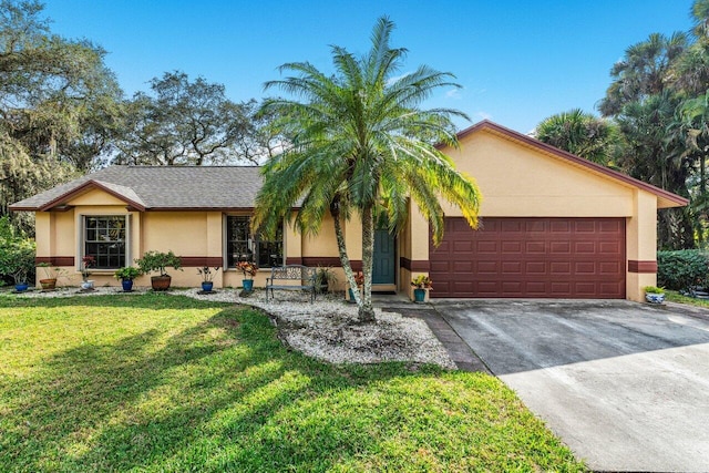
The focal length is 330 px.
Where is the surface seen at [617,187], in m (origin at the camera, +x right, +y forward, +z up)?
(8.12, 10.04, 1.50)

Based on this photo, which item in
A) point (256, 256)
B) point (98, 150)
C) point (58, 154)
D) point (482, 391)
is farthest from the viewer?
point (98, 150)

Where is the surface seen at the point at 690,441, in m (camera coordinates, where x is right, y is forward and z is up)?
(3.36, 3.25, -2.05)

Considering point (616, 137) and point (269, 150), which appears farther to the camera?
point (269, 150)

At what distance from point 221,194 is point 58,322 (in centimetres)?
645

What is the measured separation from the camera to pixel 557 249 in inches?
402

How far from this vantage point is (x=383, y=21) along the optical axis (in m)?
6.17

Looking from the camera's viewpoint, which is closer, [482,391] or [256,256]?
[482,391]

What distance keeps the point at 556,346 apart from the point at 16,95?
23.3 m

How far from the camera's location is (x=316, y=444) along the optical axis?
3.04 meters

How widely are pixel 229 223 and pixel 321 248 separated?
142 inches

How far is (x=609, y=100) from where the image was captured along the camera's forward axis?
21.3 meters

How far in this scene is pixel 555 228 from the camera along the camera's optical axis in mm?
10180

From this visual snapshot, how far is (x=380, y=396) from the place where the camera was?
13.0ft

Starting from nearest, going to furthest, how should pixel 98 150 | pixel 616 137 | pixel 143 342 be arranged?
pixel 143 342, pixel 616 137, pixel 98 150

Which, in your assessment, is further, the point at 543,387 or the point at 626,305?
the point at 626,305

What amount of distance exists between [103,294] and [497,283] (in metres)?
12.6

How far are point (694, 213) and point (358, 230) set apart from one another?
16.2m

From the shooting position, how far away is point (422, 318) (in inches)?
310

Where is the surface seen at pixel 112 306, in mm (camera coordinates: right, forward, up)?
(-6418, 8625, -1850)

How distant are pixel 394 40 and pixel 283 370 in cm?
621

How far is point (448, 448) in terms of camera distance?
3.01 meters

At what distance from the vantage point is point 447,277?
404 inches
